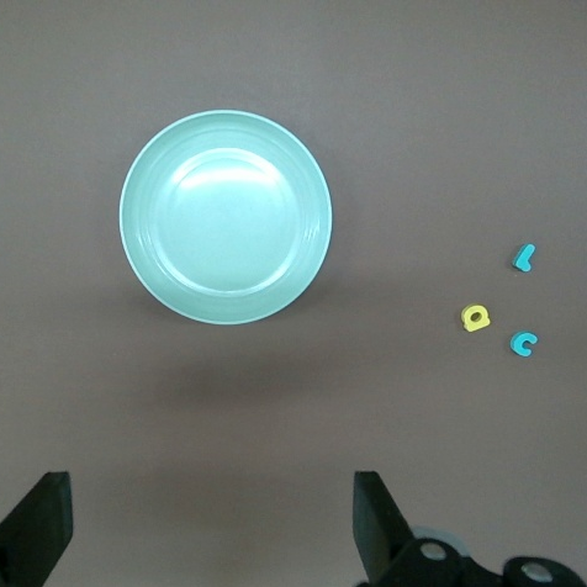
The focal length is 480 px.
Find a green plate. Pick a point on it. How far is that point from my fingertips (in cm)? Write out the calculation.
Where the fingertips would meet: pixel (214, 482), depth ≈ 16.4 cm
Green plate: pixel (225, 202), depth ≈ 46.2 cm
Forward = object depth - fingertip depth = 46.2 - 16.4 = 29.8 cm
Right of the fingertips ≈ -0.8 cm
Down from the fingertips ≈ -15.7 cm
Distance = √(forward² + right² + down²) = √(29.8² + (-0.8)² + (-15.7)²) = 33.7 cm
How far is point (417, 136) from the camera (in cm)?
45.5
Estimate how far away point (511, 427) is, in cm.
51.2
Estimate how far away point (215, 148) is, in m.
0.451
